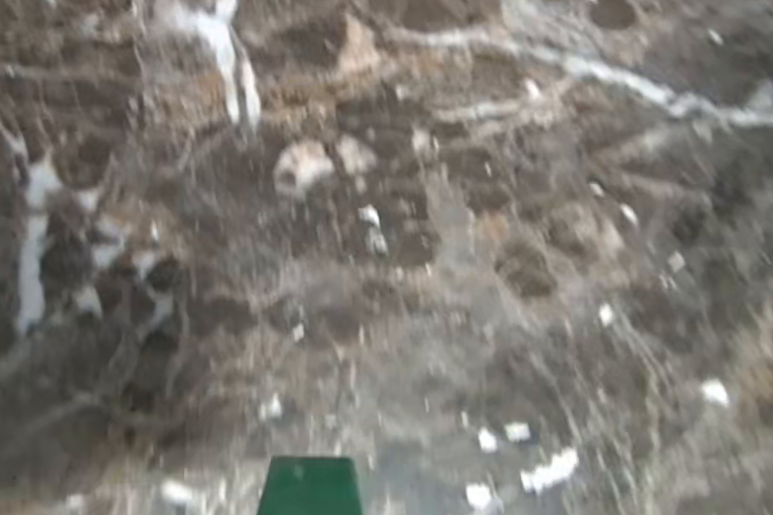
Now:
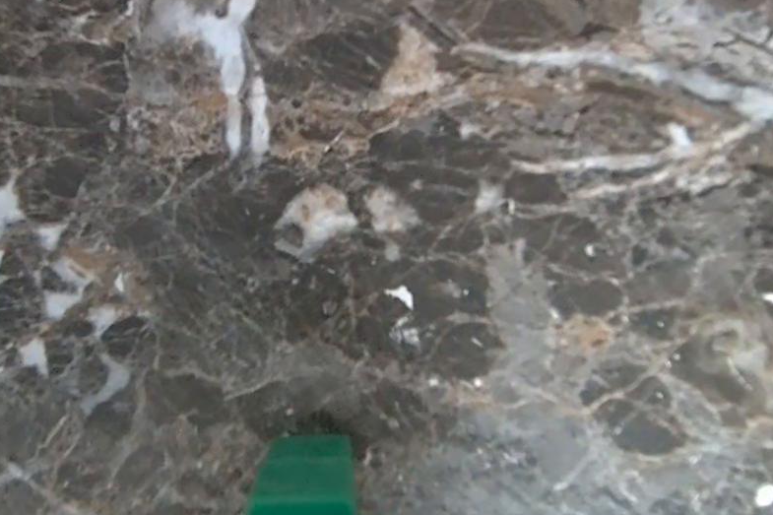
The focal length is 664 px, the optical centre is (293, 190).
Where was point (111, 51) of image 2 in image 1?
[122, 44]
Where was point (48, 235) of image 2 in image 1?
[87, 199]
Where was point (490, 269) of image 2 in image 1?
[427, 189]
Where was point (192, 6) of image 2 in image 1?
[186, 6]
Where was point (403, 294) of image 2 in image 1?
[371, 214]
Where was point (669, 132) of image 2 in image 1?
[525, 85]
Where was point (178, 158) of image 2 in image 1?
[190, 127]
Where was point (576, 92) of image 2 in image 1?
[468, 61]
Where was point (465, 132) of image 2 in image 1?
[399, 93]
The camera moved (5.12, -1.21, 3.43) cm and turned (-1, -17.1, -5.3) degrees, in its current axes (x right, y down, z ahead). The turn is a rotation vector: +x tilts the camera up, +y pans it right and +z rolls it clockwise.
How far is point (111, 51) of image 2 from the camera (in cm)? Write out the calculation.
In image 1: (122, 44)
Lens distortion: small, but non-square pixels can throw off triangulation
Estimated depth ≈ 14.4 cm
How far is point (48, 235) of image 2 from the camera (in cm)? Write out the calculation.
In image 1: (87, 199)
Lens distortion: small
With the camera's turn undone = (87, 199) rotated by (1, 17.1, 5.3) degrees = (292, 178)
Shift in x = 292 − 48 = 244 px
Pixels from centre = 292 − 293 = -1 px
Depth = (focal length × move right − pixels from centre × move ahead) ÷ shift = (664 × 5.12 − (-1) × 3.43) ÷ 244 = (3399.68 − (-3.43)) ÷ 244 = 3403.11 ÷ 244 = 13.9 cm
